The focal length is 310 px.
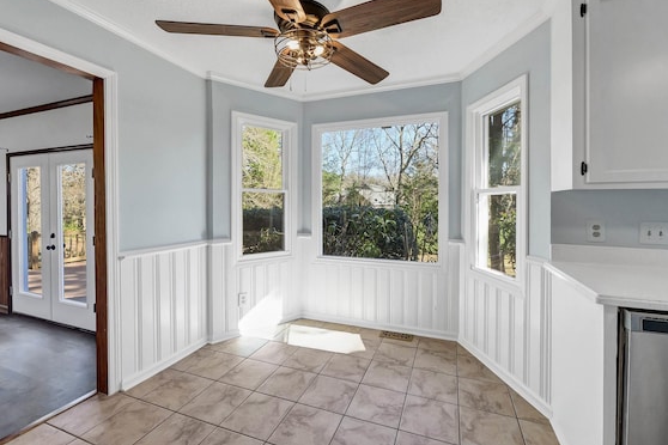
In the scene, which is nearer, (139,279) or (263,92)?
(139,279)

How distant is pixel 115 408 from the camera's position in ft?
6.96

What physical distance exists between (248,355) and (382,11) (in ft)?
8.99

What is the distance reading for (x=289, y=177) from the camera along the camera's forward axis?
3.49 metres

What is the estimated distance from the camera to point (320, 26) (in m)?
1.54

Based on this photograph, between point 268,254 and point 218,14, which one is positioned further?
point 268,254

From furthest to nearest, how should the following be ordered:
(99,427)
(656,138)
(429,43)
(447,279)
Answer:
(447,279) > (429,43) > (99,427) > (656,138)

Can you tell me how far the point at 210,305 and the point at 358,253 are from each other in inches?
62.2

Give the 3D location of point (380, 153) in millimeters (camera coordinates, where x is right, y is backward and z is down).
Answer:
(501, -3262, -743)

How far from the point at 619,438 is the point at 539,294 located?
0.91 m

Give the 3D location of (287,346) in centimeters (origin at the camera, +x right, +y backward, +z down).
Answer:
(-42, -295, 115)

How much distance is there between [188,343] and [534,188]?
306 centimetres

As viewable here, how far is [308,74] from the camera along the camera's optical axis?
2913 millimetres

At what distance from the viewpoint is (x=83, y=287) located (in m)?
3.45

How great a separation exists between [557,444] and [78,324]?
171 inches

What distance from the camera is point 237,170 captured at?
3.13 meters

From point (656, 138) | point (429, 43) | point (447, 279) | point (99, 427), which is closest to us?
point (656, 138)

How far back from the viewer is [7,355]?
9.33ft

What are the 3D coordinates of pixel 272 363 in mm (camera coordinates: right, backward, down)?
(-510, -2658, 1174)

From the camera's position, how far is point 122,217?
7.53 feet

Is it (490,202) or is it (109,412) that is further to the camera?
(490,202)

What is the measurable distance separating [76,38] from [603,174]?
316 centimetres

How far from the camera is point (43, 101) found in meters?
3.44
